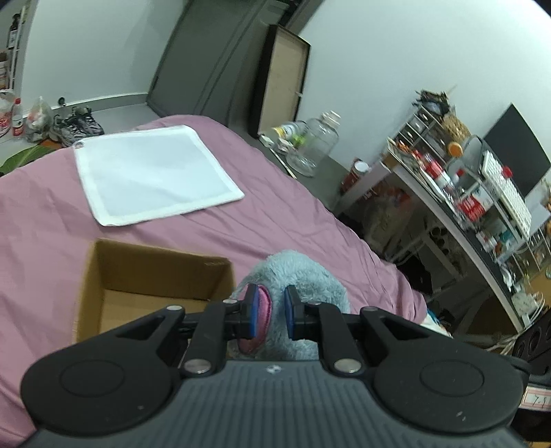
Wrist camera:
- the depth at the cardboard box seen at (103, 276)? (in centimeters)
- About 24.7 centimeters from the camera.
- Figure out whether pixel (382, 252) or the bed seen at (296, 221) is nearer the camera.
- The bed seen at (296, 221), I think.
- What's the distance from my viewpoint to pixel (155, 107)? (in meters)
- The camera is 1.423 meters from pixel (155, 107).
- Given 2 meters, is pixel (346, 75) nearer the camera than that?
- Yes.
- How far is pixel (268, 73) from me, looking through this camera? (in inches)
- It's roughly 28.2 inches from the lens.
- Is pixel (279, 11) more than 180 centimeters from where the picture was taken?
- No.
